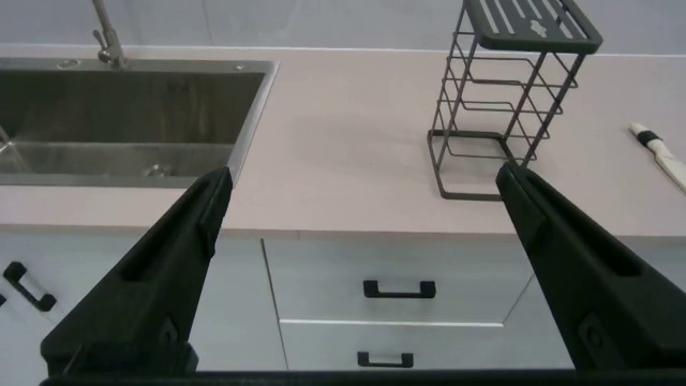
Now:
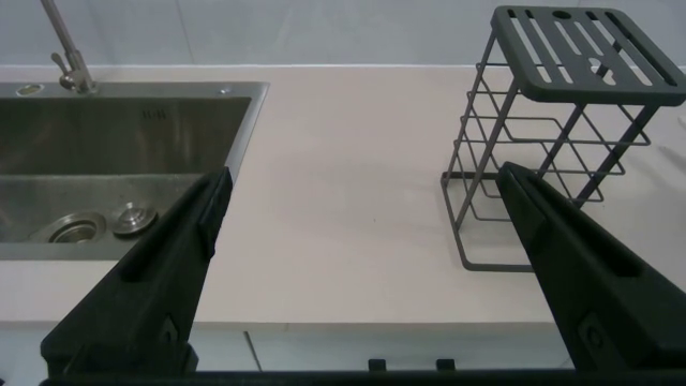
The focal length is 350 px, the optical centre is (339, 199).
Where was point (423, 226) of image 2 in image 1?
[410, 169]
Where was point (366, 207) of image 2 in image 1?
[363, 154]
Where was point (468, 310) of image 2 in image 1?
[443, 224]
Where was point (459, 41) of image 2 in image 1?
[448, 29]
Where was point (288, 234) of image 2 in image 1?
[299, 172]
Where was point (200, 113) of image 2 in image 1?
[219, 86]
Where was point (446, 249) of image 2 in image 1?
[428, 184]
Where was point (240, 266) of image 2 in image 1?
[260, 193]
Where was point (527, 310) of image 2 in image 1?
[494, 226]
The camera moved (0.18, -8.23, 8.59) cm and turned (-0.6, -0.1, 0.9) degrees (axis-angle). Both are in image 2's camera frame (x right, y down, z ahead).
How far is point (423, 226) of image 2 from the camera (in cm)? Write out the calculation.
Match in image 1: (410, 169)
Lens distortion: small
With the camera's turn undone = (410, 169) rotated by (0.6, 0.1, -0.9) degrees = (410, 164)
Shift in y = 164 − 226 = -62 px
Pixels from centre = 164 − 199 = -35 px
Depth = (focal length × move down − pixels from centre × move ahead) ÷ shift = (350 × (-8.23) − (-35) × 8.59) ÷ (-62) = (-2880.5 − (-300.65)) ÷ (-62) = -2579.85 ÷ (-62) = 41.6 cm
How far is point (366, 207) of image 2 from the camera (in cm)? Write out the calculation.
Match in image 1: (363, 154)
Lens distortion: small
With the camera's turn undone = (363, 154) rotated by (0.6, 0.1, -0.9) degrees = (363, 150)
Shift in y = 150 − 207 = -57 px
Pixels from centre = 150 − 199 = -49 px
Depth = (focal length × move down − pixels from centre × move ahead) ÷ shift = (350 × (-8.23) − (-49) × 8.59) ÷ (-57) = (-2880.5 − (-420.91)) ÷ (-57) = -2459.59 ÷ (-57) = 43.2 cm
